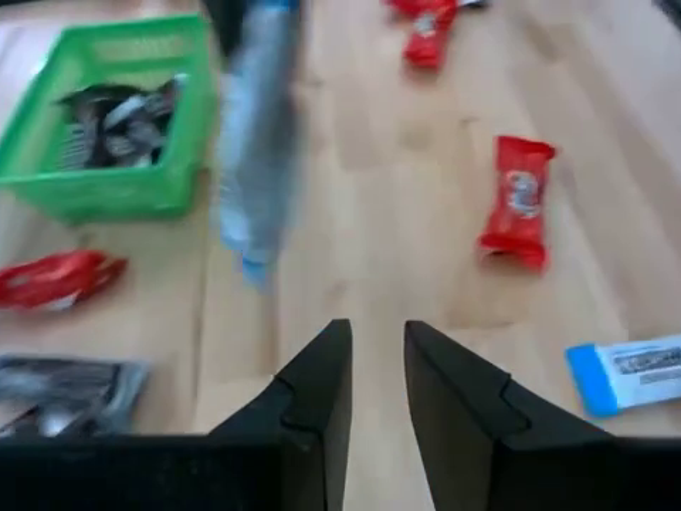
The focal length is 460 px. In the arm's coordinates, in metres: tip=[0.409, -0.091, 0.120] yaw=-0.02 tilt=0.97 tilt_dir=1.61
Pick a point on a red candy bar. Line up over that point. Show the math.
Red candy bar: at (511, 236)
Spot straight below the gripper: (382, 458)
Offset right in the image ~ 0.077 m
Offset up in the image ~ 0.110 m
Image right, in the arm's axes = (cos(yaw), sin(yaw)) = (cos(-0.02), sin(-0.02)) = (1.000, -0.020)
Image up, in the arm's axes = (-sin(yaw), cos(yaw)) = (0.020, 1.000)
Move = offset right * image right + offset up * image up = 0.077 * (1.000, -0.020) + 0.110 * (0.020, 1.000) = (0.079, 0.108) m
Target = tip + move = (0.409, -0.091) + (0.079, 0.108) = (0.488, 0.017) m
Distance to move = sqrt(0.079**2 + 0.108**2) = 0.134 m
Already lined up (within 0.02 m)? 0.134 >= 0.02, so no
